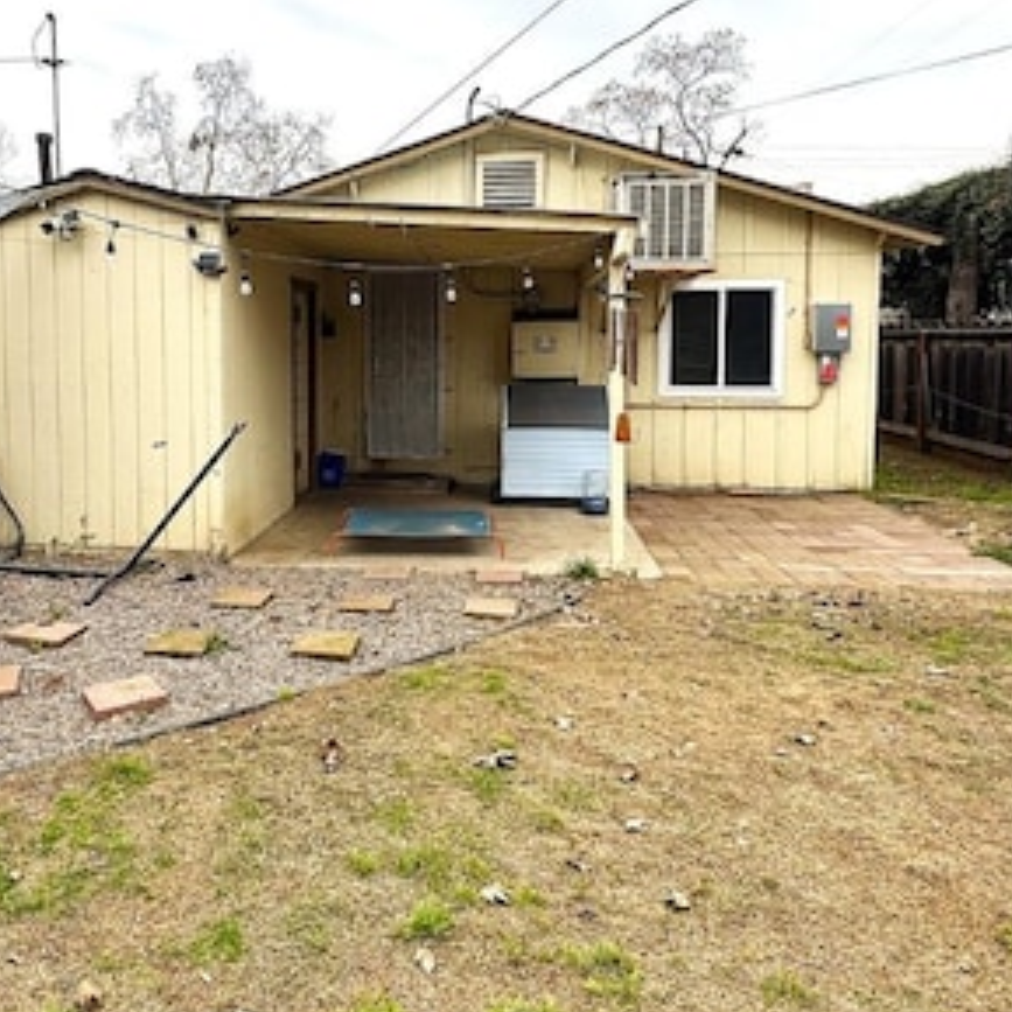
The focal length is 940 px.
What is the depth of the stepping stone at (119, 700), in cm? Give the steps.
Edge pixels: (84, 705), (166, 688)
Real span: about 34.9 cm
Apparent span = sqrt((166 - 84)^2 + (705 - 688)^2) = 84 px
Depth = focal length * real span / apparent span = 940 * 34.9 / 84 = 390.5 cm
